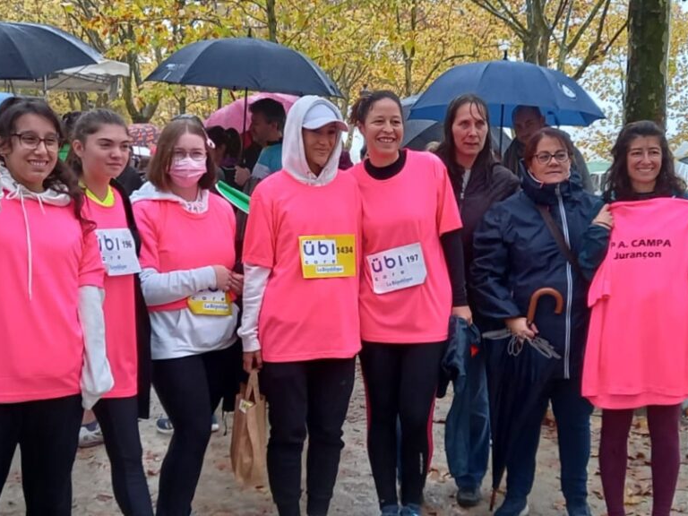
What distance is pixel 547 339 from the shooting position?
3987 millimetres

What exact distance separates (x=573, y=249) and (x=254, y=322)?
158 centimetres

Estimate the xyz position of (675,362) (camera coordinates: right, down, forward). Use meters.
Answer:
(1.50, 0.47, 3.75)

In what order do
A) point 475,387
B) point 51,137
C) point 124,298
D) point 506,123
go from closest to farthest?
point 51,137 < point 124,298 < point 475,387 < point 506,123

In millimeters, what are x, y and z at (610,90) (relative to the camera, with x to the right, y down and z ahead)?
(12441, -7804, 38609)

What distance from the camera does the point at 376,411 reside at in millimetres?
4091

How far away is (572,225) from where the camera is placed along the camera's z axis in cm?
404

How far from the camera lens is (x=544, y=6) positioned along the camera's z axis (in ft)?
49.6

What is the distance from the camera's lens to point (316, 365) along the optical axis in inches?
153

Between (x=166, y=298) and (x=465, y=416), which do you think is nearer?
(x=166, y=298)

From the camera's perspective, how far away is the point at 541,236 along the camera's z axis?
158 inches

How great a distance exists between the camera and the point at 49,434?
2.99 m

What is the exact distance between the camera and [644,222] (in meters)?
3.86

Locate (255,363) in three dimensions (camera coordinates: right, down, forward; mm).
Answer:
(-413, 493, 3831)

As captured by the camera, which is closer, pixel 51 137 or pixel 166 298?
pixel 51 137

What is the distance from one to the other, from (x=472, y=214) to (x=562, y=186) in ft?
1.65

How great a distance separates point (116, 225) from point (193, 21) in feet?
34.6

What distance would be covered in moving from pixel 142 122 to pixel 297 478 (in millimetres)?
20651

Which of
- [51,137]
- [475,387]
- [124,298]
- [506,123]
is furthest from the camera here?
[506,123]

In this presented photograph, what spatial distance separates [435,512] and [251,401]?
1333 mm

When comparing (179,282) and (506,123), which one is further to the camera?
(506,123)

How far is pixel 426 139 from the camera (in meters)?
9.55

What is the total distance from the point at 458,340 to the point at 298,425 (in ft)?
2.85
